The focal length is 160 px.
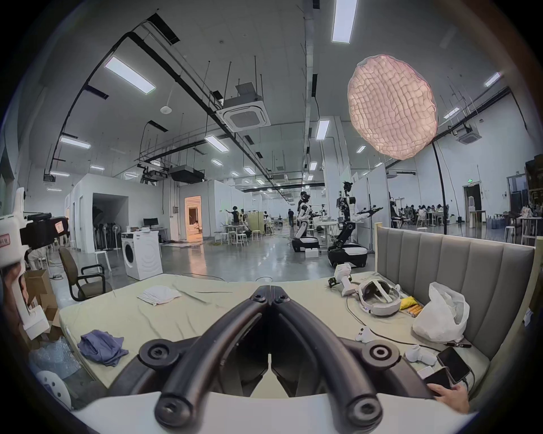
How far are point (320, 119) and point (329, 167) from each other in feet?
8.942

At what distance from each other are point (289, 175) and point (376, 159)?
203.97 inches

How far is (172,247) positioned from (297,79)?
7.627 m

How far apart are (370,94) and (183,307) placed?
196.3 centimetres

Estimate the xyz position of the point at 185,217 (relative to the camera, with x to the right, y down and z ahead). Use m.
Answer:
(-4.326, -0.007, 7.362)

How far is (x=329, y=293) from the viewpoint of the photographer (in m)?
0.874

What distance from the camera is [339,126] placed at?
587.3 centimetres

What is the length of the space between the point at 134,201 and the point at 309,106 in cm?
816.5

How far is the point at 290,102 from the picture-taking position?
5.022 metres

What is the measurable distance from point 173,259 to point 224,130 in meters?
4.027

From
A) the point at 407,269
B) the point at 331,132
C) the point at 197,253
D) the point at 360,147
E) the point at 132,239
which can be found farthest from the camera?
the point at 360,147

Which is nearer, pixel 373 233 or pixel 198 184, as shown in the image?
pixel 373 233

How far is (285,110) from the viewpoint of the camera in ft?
18.000

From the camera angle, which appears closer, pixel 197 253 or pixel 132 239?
pixel 132 239

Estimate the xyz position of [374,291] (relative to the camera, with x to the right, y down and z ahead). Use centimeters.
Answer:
(58.3, 42.3, 72.8)

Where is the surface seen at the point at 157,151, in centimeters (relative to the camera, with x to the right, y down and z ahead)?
(-593.3, -345.4, 654.0)

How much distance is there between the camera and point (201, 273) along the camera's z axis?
108.15 inches

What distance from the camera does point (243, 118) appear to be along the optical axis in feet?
10.518

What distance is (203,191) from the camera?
7.474 metres

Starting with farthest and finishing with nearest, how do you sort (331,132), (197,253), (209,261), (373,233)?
(331,132), (197,253), (209,261), (373,233)

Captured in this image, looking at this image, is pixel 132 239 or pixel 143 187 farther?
pixel 143 187

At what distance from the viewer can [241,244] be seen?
19.993ft

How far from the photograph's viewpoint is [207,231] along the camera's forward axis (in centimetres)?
734.8
